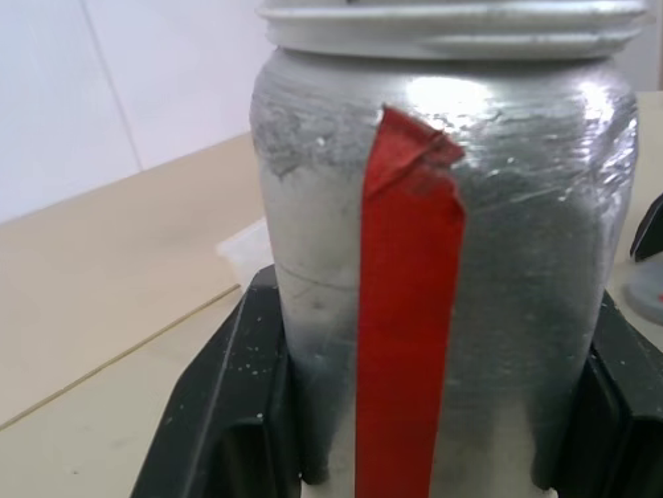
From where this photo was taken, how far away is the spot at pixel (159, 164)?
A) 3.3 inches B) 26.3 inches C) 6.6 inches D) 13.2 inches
B
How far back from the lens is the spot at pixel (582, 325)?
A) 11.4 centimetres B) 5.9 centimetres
B
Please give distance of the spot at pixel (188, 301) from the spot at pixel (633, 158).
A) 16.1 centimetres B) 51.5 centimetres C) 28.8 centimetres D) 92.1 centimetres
C
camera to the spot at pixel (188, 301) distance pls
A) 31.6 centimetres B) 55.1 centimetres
A
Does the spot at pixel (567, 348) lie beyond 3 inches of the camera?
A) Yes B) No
B
